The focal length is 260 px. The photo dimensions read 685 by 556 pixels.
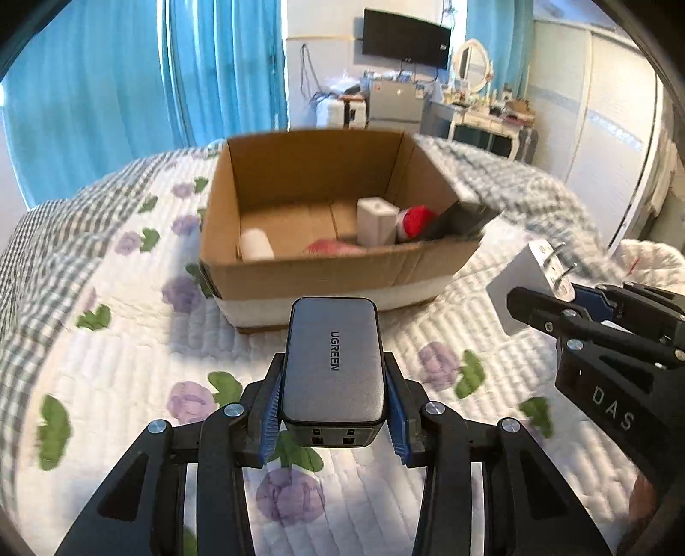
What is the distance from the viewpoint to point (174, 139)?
1559 mm

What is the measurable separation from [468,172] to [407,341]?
41.2 cm

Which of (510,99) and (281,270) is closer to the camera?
(281,270)

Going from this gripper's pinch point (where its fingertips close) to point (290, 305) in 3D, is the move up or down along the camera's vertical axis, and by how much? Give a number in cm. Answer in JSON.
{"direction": "up", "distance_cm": 2.6}

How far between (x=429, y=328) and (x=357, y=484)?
0.162 m

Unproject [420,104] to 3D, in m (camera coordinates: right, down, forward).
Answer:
(0.623, -1.339, 1.445)

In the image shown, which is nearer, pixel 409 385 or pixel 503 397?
pixel 409 385

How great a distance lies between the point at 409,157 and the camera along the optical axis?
0.925ft

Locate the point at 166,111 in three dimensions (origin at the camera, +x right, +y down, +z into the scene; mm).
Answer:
(-1254, -1370, 1332)

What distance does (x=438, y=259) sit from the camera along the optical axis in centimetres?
18.7

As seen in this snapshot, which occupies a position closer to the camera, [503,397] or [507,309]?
[507,309]

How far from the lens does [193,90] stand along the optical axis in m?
1.383

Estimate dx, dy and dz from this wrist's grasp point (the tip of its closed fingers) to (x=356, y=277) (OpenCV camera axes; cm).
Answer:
(1.7, -4.5, 5.0)

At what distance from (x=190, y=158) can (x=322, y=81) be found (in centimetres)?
175.5

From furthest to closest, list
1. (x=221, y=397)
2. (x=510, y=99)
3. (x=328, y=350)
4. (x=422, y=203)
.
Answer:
1. (x=510, y=99)
2. (x=422, y=203)
3. (x=221, y=397)
4. (x=328, y=350)

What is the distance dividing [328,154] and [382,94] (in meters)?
1.614

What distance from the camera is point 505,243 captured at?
0.928 feet

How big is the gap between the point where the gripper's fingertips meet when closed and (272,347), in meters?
0.115

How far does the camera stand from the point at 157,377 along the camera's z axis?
167 millimetres

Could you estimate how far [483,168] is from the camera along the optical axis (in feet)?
1.438

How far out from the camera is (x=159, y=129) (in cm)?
128.0

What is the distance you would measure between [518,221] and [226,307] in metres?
0.416

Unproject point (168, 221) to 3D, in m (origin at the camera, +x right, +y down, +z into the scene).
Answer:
(-0.216, -0.095, 0.291)

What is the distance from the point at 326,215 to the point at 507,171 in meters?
0.406

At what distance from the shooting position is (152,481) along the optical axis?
42 mm

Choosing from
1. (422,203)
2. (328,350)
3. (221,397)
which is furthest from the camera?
(422,203)

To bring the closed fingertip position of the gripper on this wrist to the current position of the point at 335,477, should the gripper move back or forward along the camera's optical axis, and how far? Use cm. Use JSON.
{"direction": "forward", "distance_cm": 2.1}
